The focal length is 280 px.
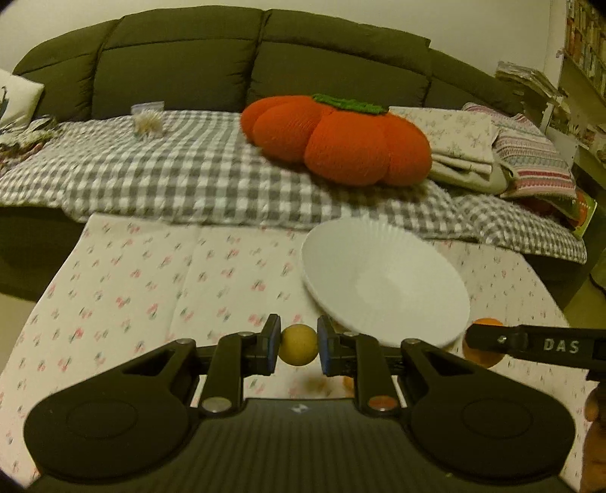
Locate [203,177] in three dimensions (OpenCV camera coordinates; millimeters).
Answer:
(-143, -115, 392)

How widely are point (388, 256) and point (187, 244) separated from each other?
271mm

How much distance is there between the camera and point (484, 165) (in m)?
0.54

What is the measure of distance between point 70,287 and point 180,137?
36.9cm

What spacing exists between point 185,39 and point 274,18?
1.016 ft

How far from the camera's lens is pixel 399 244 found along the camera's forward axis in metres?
0.38

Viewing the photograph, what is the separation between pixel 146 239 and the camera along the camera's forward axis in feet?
1.14

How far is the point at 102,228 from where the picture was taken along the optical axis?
335 millimetres

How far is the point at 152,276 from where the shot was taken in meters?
0.30

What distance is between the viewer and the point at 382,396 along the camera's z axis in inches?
2.51

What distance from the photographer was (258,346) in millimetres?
107

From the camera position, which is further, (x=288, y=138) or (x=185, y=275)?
(x=288, y=138)

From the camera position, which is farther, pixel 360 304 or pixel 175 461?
pixel 360 304

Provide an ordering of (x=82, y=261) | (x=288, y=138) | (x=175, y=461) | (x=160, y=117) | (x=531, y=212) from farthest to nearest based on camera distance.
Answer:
(x=531, y=212)
(x=160, y=117)
(x=288, y=138)
(x=82, y=261)
(x=175, y=461)

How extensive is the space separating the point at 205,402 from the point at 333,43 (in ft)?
3.23

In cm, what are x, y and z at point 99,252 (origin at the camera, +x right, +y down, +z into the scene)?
(-27.3, -0.3, 31.3)

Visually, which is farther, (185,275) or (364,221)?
(364,221)

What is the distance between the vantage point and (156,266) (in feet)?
1.03

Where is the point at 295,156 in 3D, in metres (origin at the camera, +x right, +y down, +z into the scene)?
(-0.007, -0.149, 0.412)

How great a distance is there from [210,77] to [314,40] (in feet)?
1.16

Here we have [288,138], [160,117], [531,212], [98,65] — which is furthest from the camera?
[98,65]

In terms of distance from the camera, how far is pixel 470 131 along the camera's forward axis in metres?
0.59

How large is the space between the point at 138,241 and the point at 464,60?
54.83 inches
